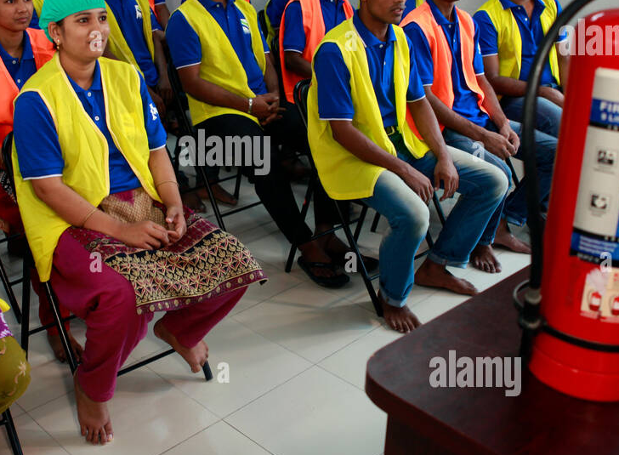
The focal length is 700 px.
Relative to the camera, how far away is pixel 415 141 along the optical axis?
10.3 ft

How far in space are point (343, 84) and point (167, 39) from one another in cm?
121

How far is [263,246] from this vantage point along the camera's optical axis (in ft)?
12.0

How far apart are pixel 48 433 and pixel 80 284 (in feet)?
1.69

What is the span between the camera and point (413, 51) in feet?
10.6

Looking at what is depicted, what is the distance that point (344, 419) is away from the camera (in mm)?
2382

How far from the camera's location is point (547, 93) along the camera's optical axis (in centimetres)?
387

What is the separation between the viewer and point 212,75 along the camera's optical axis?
3.64 m

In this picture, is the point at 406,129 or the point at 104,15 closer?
the point at 104,15

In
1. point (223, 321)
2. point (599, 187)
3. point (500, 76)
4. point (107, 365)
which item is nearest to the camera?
point (599, 187)

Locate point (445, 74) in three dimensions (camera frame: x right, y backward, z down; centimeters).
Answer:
(64, -341, -73)

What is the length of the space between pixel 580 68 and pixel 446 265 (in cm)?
251

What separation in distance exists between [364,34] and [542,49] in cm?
218

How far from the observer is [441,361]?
0.98 m

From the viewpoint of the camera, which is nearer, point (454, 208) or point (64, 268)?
point (64, 268)

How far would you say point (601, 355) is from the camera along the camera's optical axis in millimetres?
889

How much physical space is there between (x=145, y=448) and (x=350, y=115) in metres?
1.49

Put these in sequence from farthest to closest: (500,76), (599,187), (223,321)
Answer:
(500,76)
(223,321)
(599,187)

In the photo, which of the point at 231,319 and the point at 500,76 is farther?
the point at 500,76

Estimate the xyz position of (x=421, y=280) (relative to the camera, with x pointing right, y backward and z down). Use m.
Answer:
(0.50, -3.31, 0.24)

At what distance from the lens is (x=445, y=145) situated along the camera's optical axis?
10.2 feet

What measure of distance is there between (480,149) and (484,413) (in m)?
2.58

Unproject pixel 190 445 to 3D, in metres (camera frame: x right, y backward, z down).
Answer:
(-0.38, -2.22, 0.69)
